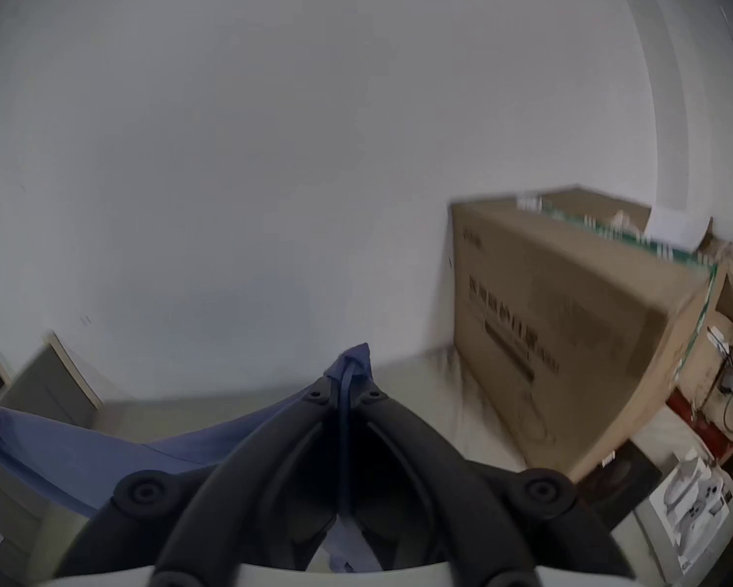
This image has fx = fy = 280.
greater camera distance (the spot at 378,272, the spot at 581,290): the spot at 378,272
greater camera distance (the spot at 430,107, the spot at 569,363): the spot at 430,107
greater camera distance (the spot at 222,404, the spot at 189,167): the spot at 222,404
